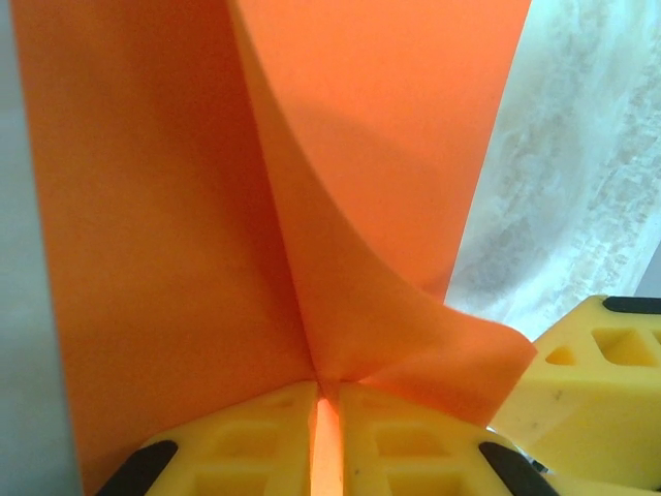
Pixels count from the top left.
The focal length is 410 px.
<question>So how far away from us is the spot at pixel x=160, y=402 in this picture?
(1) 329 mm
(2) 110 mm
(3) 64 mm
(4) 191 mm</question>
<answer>(3) 64 mm</answer>
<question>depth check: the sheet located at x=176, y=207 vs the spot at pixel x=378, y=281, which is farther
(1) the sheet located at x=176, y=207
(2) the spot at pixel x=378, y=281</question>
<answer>(2) the spot at pixel x=378, y=281</answer>
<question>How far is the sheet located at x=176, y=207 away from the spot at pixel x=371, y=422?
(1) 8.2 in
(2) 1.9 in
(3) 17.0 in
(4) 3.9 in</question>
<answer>(2) 1.9 in</answer>
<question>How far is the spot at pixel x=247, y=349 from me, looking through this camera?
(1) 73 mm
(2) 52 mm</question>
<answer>(1) 73 mm</answer>
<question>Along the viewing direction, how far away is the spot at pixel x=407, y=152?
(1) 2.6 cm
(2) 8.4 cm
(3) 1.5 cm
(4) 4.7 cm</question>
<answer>(2) 8.4 cm</answer>
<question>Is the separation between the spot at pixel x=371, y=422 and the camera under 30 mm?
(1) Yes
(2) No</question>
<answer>(2) No</answer>
